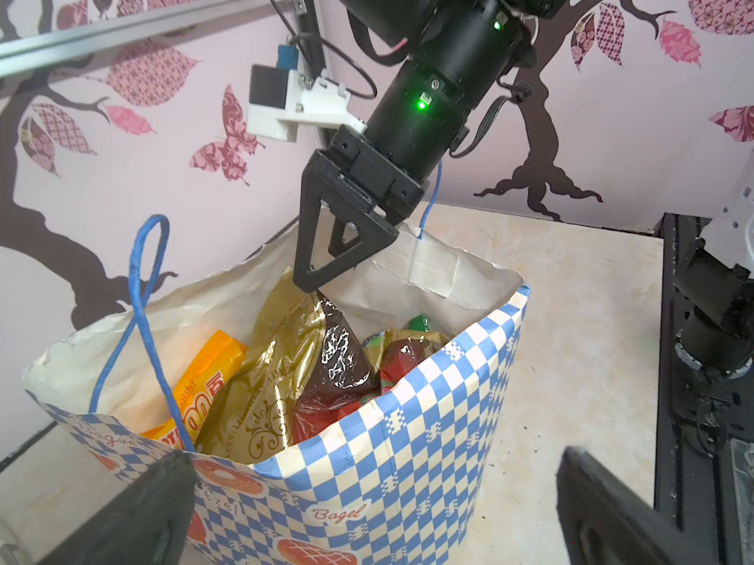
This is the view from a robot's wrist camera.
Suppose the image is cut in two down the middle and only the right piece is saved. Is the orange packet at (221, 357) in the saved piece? no
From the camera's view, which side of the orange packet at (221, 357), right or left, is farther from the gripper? left
